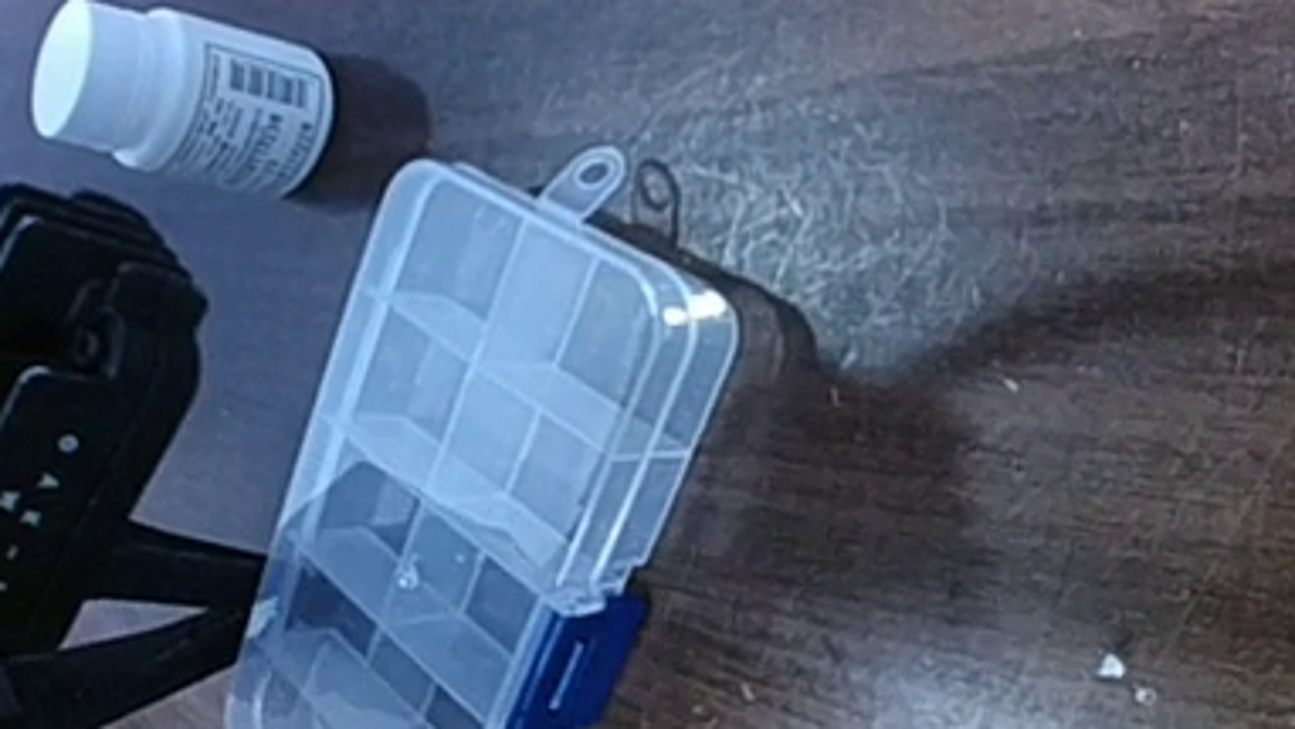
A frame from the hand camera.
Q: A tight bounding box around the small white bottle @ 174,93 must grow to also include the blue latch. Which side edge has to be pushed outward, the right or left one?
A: Right.
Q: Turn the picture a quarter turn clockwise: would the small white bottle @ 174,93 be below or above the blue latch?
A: Above.
